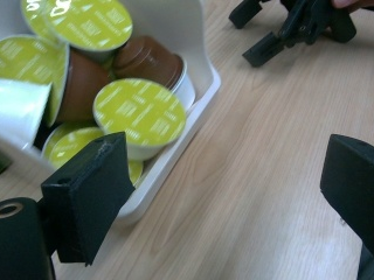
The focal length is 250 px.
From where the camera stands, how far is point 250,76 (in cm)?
28.0

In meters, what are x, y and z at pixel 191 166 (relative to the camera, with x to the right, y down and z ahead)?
(0.004, 0.022, 0.215)

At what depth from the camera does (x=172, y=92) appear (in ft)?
0.59

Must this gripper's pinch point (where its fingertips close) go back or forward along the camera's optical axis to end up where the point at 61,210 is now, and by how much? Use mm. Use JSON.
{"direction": "back", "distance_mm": 47}

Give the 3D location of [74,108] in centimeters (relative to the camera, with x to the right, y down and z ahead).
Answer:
(-6.8, -1.9, 15.7)

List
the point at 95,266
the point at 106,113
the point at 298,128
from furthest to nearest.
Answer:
the point at 298,128 → the point at 95,266 → the point at 106,113

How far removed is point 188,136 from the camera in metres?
0.17

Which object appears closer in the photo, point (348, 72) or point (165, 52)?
point (165, 52)

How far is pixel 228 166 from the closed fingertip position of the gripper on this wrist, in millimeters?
104

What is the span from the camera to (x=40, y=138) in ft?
0.58

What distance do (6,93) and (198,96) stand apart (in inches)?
4.99

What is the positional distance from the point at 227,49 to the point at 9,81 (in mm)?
231

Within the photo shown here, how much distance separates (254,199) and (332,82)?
6.79 inches

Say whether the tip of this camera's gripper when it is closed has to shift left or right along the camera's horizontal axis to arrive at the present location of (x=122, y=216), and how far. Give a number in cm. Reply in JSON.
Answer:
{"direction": "left", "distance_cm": 5.1}

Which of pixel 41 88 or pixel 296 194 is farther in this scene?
pixel 296 194

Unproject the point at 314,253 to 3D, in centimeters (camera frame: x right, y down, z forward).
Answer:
(8.9, 7.9, 17.0)

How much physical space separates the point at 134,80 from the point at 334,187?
13.1 cm

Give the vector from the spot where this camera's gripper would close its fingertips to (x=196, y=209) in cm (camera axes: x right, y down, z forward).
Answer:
(-0.9, 4.5, 8.0)

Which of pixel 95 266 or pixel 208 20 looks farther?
pixel 208 20

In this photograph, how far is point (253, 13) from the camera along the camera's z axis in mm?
322

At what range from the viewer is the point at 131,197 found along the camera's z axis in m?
0.14

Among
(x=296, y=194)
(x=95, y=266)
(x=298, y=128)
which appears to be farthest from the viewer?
(x=298, y=128)

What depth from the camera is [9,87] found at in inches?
6.24

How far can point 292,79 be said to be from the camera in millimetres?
275

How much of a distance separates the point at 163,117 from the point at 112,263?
0.345 feet

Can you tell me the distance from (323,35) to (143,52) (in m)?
0.27

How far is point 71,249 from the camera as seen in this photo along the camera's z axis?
0.226 feet
